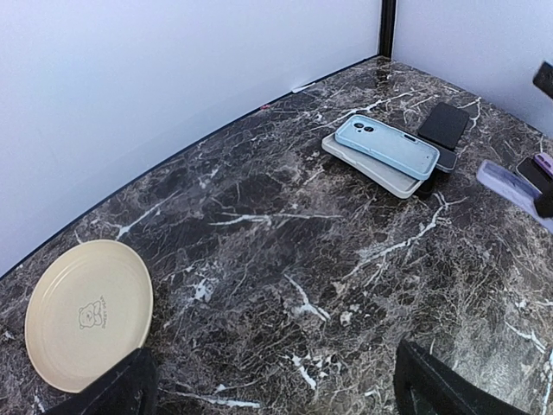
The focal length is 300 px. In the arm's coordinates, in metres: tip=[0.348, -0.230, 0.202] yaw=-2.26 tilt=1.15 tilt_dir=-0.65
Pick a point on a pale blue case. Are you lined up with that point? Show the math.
Pale blue case: at (378, 140)
Going straight down, the gripper lands at: (294, 403)
Error right in the picture ≈ 0.145 m
Error up in the picture ≈ 0.326 m
Picture right, in the arm's axes = (cos(yaw), sin(yaw)) = (cos(-2.26), sin(-2.26)) = (-0.636, -0.772)
Picture up, in the arm's axes = (-sin(yaw), cos(yaw)) = (0.772, -0.636)
Move = error right · picture right + error up · picture up = 0.145 · (-0.636, -0.772) + 0.326 · (0.772, -0.636) = (0.159, -0.319) m
New position = tip + move = (0.348, -0.230) + (0.159, -0.319) = (0.507, -0.549) m
Distance to move = √(0.159² + (-0.319)²) = 0.356 m
Lined up (within 0.02 m)? 0.356 ≥ 0.02, so no
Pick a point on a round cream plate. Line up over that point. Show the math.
Round cream plate: at (91, 304)
Going straight down, the gripper lands at: (294, 403)
Error right in the picture ≈ -0.245 m
Error up in the picture ≈ 0.098 m
Picture right, in the arm's axes = (cos(yaw), sin(yaw)) = (cos(-2.26), sin(-2.26)) = (-0.636, -0.772)
Picture up, in the arm's axes = (-sin(yaw), cos(yaw)) = (0.772, -0.636)
Move = error right · picture right + error up · picture up = -0.245 · (-0.636, -0.772) + 0.098 · (0.772, -0.636) = (0.231, 0.127) m
New position = tip + move = (0.348, -0.230) + (0.231, 0.127) = (0.579, -0.103) m
Distance to move = √(0.231² + 0.127²) = 0.264 m
Already lined up (within 0.02 m)? 0.264 ≥ 0.02, so no
